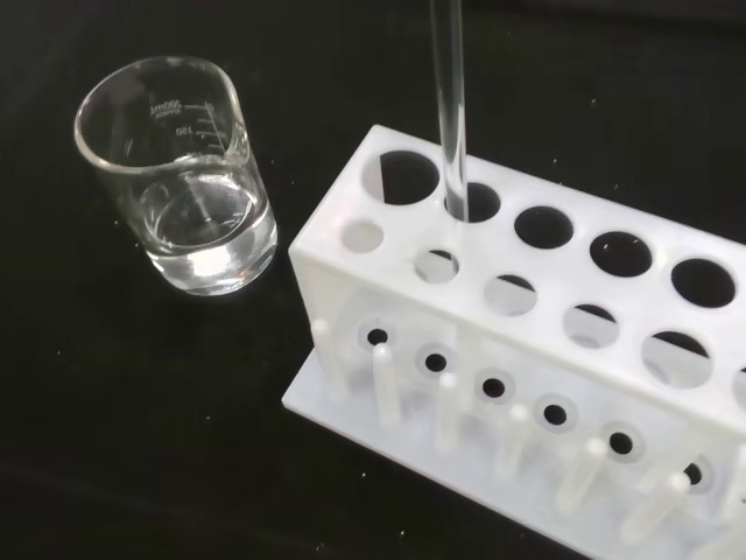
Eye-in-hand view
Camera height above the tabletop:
30 centimetres
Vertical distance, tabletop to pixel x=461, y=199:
10 centimetres
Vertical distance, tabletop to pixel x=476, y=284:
9 centimetres
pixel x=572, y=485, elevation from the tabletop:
3 centimetres
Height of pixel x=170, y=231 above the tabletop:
5 centimetres
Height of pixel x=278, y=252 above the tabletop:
0 centimetres
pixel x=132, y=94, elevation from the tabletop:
9 centimetres
